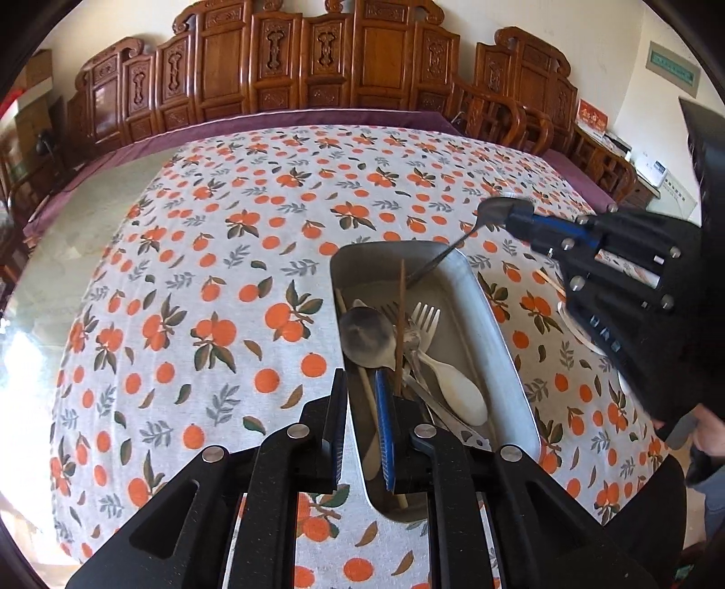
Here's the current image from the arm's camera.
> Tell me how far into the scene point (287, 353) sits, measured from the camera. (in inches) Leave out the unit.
9.0
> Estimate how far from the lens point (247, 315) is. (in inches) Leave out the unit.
9.7
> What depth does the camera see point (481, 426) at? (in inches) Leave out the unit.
8.0
